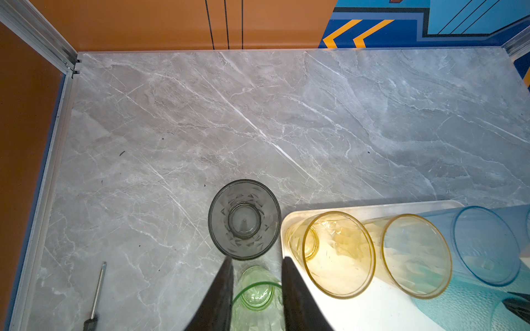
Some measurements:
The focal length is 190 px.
Question: Teleop check — nudging the hand 6 centimetres forward, would it still be short of the tray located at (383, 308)? Write 1 for yes and 0 for no.
Answer: 1

Question: Looking at the image, is the tray situated on the gripper's left or right? Tell me briefly.
Answer: Going by the photo, right.

Question: From the hand camera, give the tray's vertical offset from the gripper centerline. Answer in cm. Answer in a sentence.
Answer: Nudge it 26.3 centimetres down.

